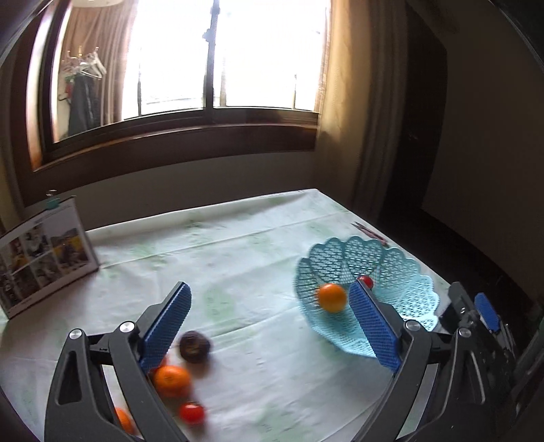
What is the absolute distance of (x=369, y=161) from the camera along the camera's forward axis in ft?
2.786

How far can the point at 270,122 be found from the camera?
2.758ft

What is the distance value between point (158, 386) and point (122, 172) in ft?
2.152

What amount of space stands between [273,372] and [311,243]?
0.855 feet

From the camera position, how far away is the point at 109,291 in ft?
0.836

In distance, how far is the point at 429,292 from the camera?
0.751 ft

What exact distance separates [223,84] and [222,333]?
2.716 ft

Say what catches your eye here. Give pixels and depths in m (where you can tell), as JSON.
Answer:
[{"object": "dark brown fruit", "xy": [193, 346], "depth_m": 0.196}, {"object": "small red tomato", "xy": [366, 281]}, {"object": "photo box", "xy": [44, 258]}, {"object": "light-blue lattice basket", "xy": [405, 282], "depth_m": 0.279}]

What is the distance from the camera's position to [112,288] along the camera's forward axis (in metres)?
0.262

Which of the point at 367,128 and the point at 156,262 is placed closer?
the point at 156,262

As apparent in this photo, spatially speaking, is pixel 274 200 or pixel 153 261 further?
pixel 274 200

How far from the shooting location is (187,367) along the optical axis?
18.8 cm

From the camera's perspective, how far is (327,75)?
0.694 m

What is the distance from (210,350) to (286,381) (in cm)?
9.7

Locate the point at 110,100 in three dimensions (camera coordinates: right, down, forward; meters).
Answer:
(-0.645, -0.505, 0.544)

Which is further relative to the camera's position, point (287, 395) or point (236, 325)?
point (236, 325)

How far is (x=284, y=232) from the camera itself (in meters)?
0.433

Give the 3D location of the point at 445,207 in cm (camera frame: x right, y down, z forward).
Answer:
(201.4, -20.2, 175.5)
